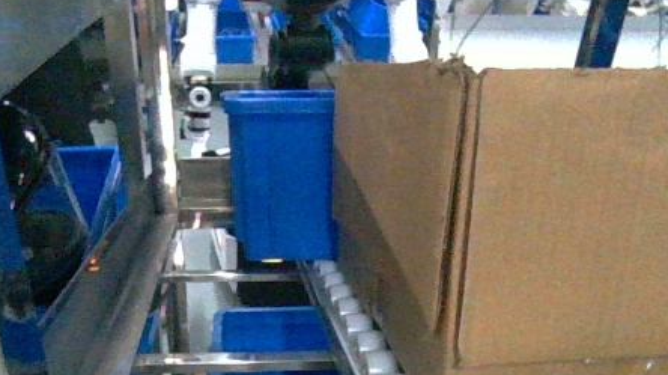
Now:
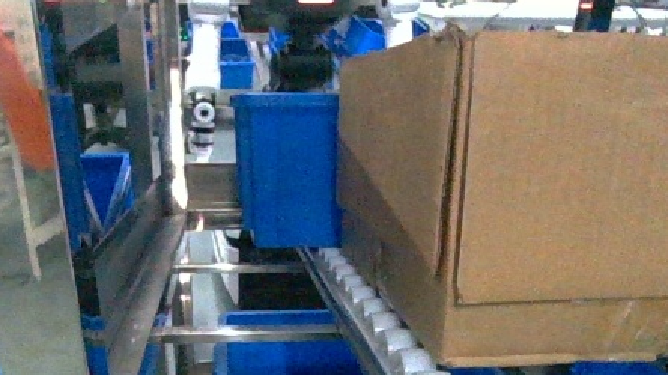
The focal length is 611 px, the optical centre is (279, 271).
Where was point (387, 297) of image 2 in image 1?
[384, 332]
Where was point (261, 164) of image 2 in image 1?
[252, 173]
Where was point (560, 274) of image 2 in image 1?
[572, 332]
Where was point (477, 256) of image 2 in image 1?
[481, 315]
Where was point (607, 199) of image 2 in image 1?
[627, 252]
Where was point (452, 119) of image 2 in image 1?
[455, 165]
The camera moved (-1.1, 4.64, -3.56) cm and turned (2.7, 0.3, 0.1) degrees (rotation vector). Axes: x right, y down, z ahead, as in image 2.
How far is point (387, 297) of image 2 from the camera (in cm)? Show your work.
In image 1: (384, 332)
Lens distortion: small
With the camera's turn undone = (384, 332) rotated by (-2.7, -0.3, -0.1) degrees = (381, 361)
Parallax in y = 361 - 297 = 64 px
Pixels from centre = 361 - 271 = 90 px
Depth = (focal length × move down - pixels from centre × move ahead) / parallax = (611 × 4.64 - 90 × (-3.56)) / 64 = (2835.04 - (-320.4)) / 64 = 3155.44 / 64 = 49.3 cm
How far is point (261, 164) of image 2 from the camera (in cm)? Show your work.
In image 1: (252, 173)
Lens distortion: small
With the camera's turn undone = (252, 173) rotated by (-2.7, -0.3, -0.1) degrees = (249, 202)
Parallax in y = 202 - 164 = 38 px
Pixels from centre = 202 - 271 = -69 px
Depth = (focal length × move down - pixels from centre × move ahead) / parallax = (611 × 4.64 - (-69) × (-3.56)) / 38 = (2835.04 - 245.64) / 38 = 2589.4 / 38 = 68.1 cm
